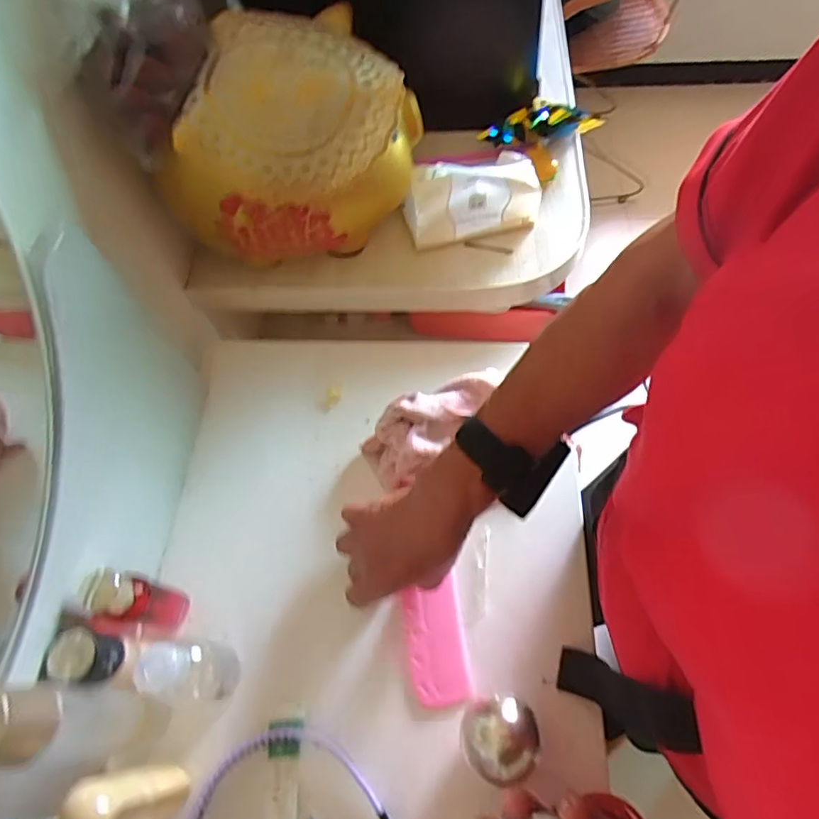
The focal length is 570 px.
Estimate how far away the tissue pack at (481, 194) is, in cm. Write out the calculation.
Edges: (402, 213), (541, 185)
Real span ≈ 15.7 cm
Apparent span = √((541 - 402)² + (213 - 185)²) = 142 px
Distance from the camera = focal length · real span / apparent span = 570 · 15.7 / 142 = 63.0 cm
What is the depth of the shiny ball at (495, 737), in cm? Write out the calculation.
Edges: (500, 696), (500, 788)
Real span ≈ 6.7 cm
Apparent span = 788 - 696 = 92 px
Distance from the camera = focal length · real span / apparent span = 570 · 6.7 / 92 = 41.5 cm
